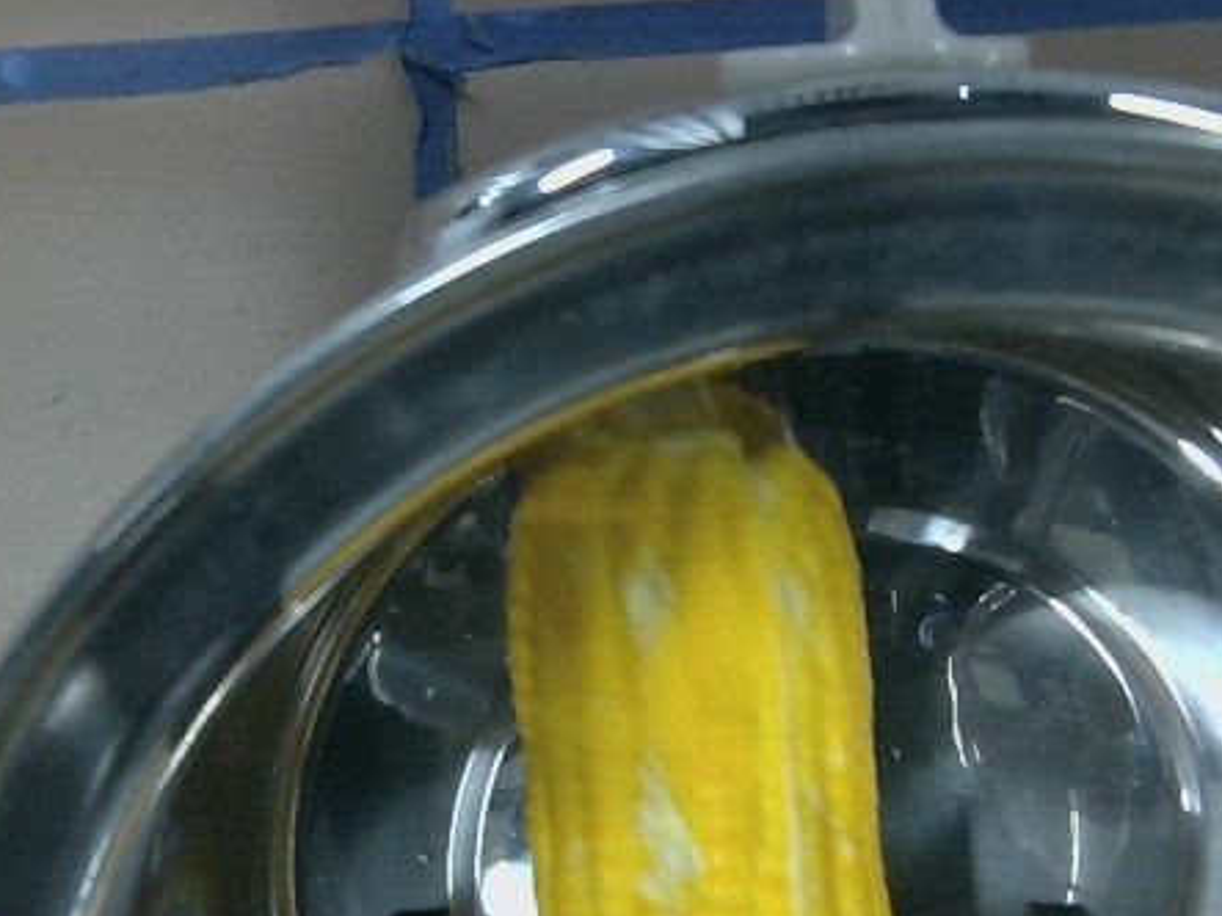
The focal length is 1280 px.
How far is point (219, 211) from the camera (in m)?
0.24
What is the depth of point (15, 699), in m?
0.12
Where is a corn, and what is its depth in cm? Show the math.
Location: (690, 669)
Endpoints: (529, 801), (872, 768)
Apparent span = √((872 - 529)² + (801 - 768)²) = 345 px
True span ≈ 4.6 cm
Depth = focal length · true span / apparent span = 1280 · 4.6 / 345 = 17.1 cm
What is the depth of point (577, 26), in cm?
23.4
